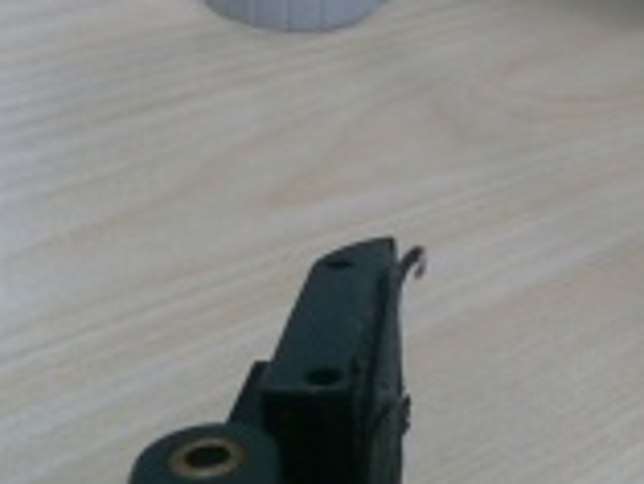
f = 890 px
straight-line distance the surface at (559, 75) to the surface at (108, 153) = 134 millimeters
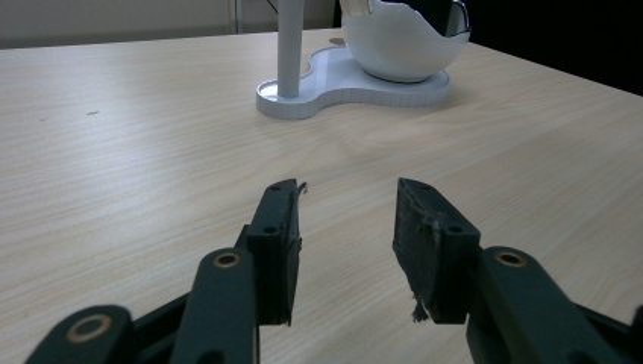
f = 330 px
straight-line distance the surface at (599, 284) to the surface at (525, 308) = 170 millimeters
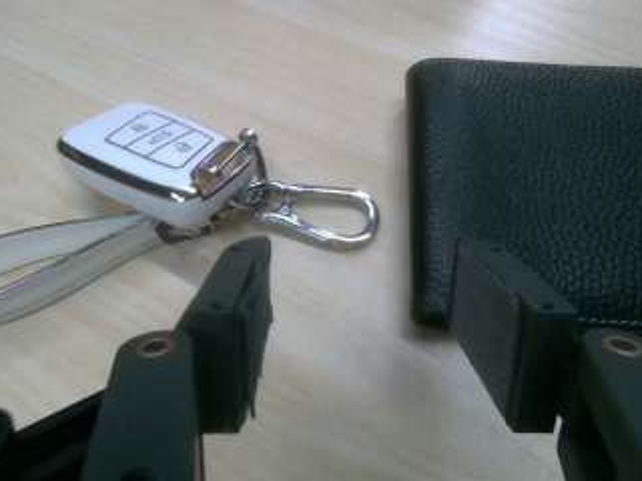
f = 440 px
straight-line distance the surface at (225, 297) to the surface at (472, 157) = 109 millimeters
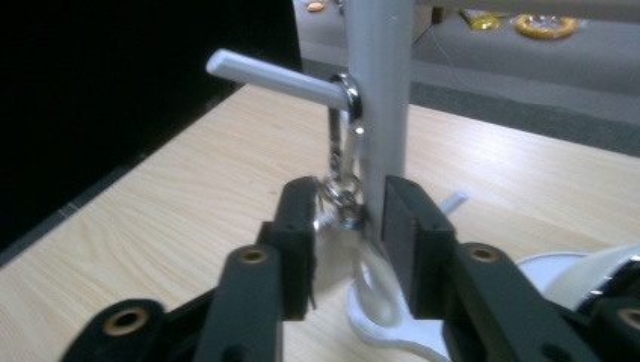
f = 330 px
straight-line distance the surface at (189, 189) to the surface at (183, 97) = 938 millimeters
